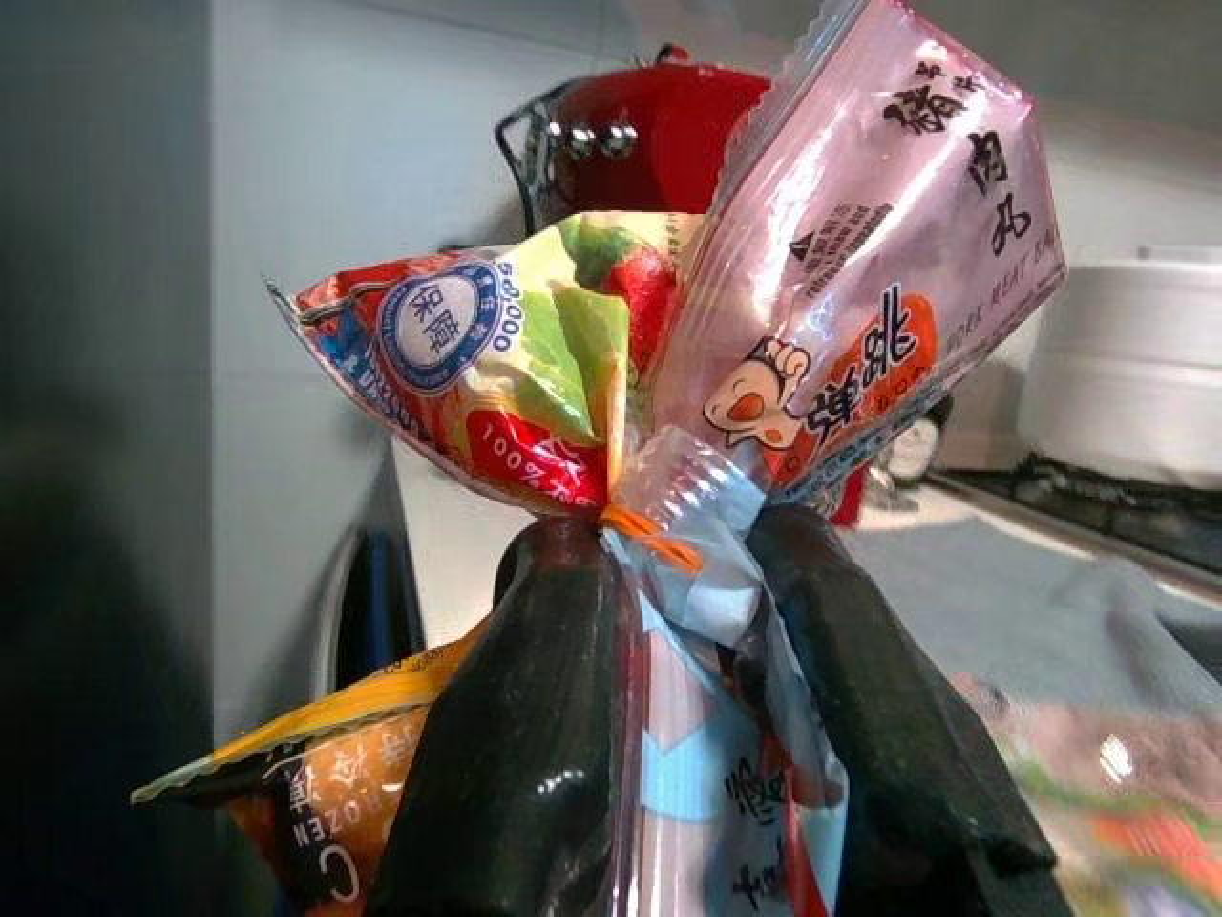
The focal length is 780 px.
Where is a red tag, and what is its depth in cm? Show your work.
Pixel: (516, 449)
Edge pixels: (469, 435), (603, 484)
Span in pixels = √((603 − 469)² + (484 − 435)²) = 143 px
Actual span ≈ 1.8 cm
Depth = focal length × actual span ÷ span in pixels = 780 × 1.8 ÷ 143 = 9.8 cm
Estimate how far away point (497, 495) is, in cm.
9.6
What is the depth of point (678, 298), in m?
0.095
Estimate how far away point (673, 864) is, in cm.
7.2
